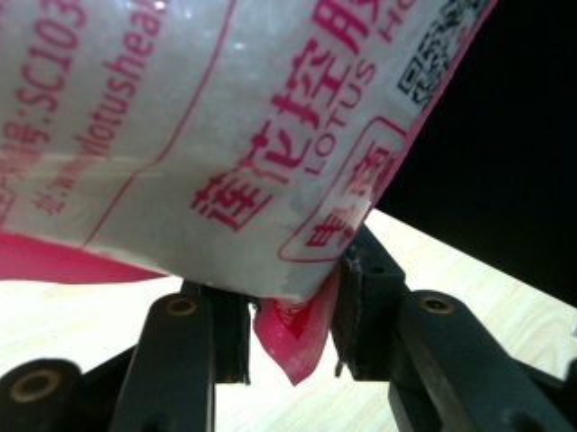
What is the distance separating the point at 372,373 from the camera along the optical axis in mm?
83

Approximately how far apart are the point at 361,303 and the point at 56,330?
154 millimetres

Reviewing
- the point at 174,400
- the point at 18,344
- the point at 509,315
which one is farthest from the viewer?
the point at 509,315

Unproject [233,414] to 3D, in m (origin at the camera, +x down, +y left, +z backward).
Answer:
(0.080, 0.022, -0.154)

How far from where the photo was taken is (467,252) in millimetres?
312

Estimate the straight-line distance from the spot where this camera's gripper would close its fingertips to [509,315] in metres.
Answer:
0.21

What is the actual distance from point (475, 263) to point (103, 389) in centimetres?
29.8

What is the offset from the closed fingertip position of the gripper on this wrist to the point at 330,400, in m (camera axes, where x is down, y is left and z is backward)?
(0.073, -0.019, -0.058)

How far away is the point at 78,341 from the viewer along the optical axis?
0.543ft

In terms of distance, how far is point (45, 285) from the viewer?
19.0cm

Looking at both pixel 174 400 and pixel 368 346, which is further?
pixel 368 346

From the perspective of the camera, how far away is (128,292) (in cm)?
20.0

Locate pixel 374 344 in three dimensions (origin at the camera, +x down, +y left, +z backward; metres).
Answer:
(0.026, -0.017, -0.080)

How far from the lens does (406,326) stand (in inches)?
2.81

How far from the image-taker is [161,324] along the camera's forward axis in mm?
64

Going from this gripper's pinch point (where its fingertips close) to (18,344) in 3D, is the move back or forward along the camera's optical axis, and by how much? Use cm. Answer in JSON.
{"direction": "forward", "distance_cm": 4.2}

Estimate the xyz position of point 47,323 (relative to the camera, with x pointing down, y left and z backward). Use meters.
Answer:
(0.049, 0.111, -0.170)

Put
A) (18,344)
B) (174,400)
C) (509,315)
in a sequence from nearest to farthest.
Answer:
(174,400)
(18,344)
(509,315)

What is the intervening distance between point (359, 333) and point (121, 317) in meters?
0.14

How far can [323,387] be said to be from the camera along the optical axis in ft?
0.58

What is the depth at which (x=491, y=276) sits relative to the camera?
11.61 inches

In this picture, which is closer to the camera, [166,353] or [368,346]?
[166,353]
